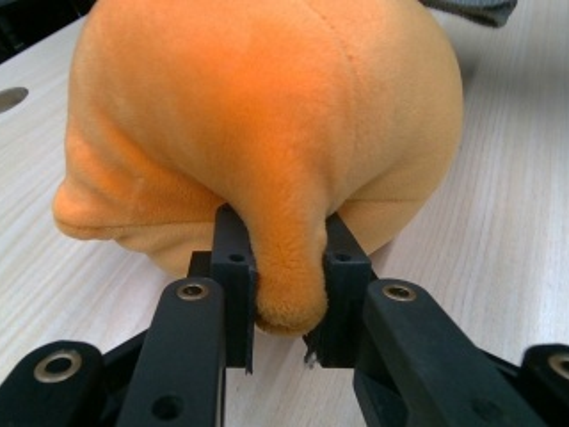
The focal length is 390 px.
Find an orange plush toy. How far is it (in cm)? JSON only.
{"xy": [264, 116], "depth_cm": 7.6}
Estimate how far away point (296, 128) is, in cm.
7.5
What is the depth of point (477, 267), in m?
0.149
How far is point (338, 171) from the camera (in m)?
0.081
